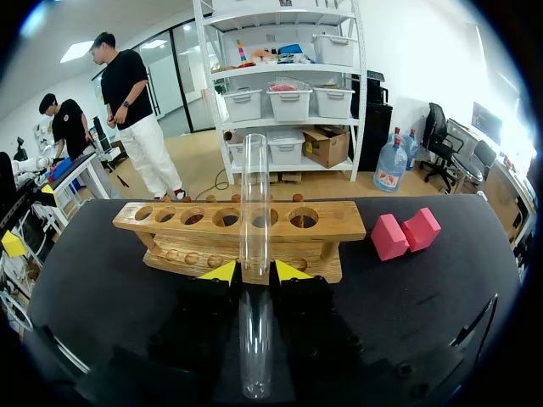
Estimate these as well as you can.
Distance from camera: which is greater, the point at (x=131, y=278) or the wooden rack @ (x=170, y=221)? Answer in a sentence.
Comparing the point at (x=131, y=278) with the wooden rack @ (x=170, y=221), the object at greater depth is the point at (x=131, y=278).
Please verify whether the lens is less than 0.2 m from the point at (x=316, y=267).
Yep.
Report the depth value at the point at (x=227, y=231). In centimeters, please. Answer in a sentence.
In camera coordinates, the point at (x=227, y=231) has a depth of 12.7 cm.
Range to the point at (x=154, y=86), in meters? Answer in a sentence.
The estimated depth of the point at (x=154, y=86) from the camera is 2.774 m.
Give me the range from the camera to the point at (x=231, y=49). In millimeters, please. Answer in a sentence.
Relative to the camera, the point at (x=231, y=49) sits at a depth of 1229 mm.
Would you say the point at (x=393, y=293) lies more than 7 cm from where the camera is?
Yep.
